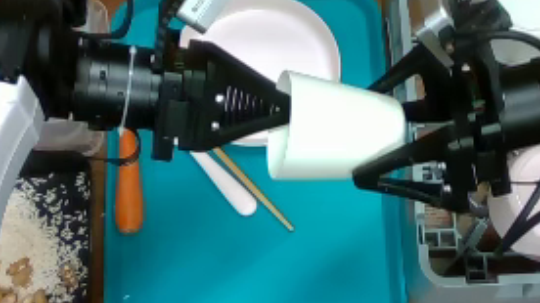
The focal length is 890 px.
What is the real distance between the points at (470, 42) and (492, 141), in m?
0.09
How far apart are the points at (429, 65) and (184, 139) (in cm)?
17.8
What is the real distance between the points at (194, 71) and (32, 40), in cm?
10.9
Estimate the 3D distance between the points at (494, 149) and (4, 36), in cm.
29.9
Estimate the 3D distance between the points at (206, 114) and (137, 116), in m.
0.05
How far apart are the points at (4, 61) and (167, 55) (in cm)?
12.4
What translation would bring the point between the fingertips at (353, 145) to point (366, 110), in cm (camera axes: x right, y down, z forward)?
1.1, -2.6, 2.4
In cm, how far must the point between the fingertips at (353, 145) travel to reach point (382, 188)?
4.4
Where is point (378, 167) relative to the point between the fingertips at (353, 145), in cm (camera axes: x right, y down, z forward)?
1.5, 1.4, -4.0
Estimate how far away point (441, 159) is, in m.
0.56
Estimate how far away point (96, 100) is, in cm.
58.5
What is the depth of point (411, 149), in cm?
57.5
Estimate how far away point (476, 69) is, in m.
0.60
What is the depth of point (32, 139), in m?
0.51
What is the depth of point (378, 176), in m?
0.59
